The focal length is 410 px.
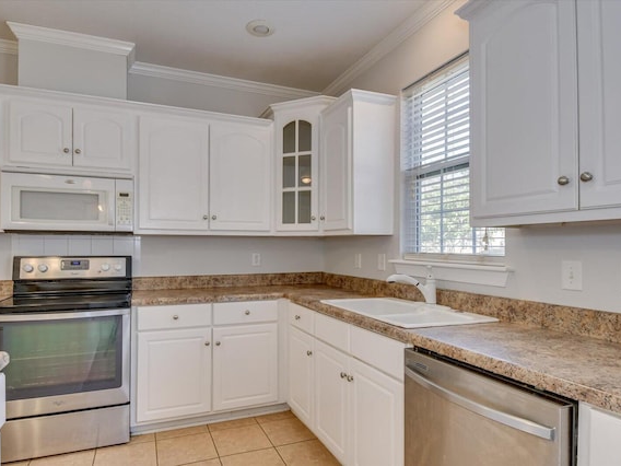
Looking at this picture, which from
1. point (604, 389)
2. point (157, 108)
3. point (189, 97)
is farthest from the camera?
point (189, 97)

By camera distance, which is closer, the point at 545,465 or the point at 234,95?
the point at 545,465

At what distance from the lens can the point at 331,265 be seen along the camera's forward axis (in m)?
3.48

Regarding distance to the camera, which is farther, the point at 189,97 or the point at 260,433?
the point at 189,97

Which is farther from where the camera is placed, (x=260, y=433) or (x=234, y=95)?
(x=234, y=95)

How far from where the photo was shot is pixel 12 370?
7.34ft

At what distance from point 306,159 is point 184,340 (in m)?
1.55

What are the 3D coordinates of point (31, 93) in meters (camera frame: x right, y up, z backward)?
(-1.74, 0.87, -2.50)

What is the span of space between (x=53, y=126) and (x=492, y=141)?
2.53 m

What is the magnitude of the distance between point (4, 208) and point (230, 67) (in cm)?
184

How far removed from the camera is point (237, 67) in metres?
3.18

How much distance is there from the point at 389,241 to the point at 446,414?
144 centimetres

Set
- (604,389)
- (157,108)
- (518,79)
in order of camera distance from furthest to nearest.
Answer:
(157,108)
(518,79)
(604,389)

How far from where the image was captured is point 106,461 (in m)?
2.27

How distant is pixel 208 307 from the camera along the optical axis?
270 centimetres

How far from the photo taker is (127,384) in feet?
8.11

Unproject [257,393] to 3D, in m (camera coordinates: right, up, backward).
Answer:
(-0.37, -1.11, -2.82)

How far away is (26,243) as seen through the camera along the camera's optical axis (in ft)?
8.93

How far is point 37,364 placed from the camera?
7.51 feet

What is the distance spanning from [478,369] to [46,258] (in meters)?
2.70

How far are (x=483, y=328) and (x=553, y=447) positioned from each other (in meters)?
0.64

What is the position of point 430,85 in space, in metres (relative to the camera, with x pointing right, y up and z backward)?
(0.70, 0.87, -2.42)

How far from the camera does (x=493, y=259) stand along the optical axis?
1.98 meters
